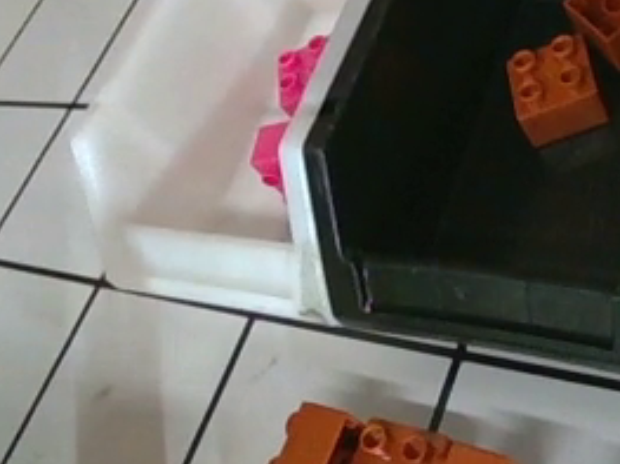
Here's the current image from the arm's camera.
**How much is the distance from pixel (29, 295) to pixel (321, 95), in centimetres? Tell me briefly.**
approx 23.1cm

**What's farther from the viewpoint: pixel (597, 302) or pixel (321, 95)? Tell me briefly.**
Farther: pixel (321, 95)

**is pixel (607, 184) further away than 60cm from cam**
no

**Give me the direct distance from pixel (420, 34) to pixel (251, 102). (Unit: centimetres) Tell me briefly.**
They're about 13.0cm apart.

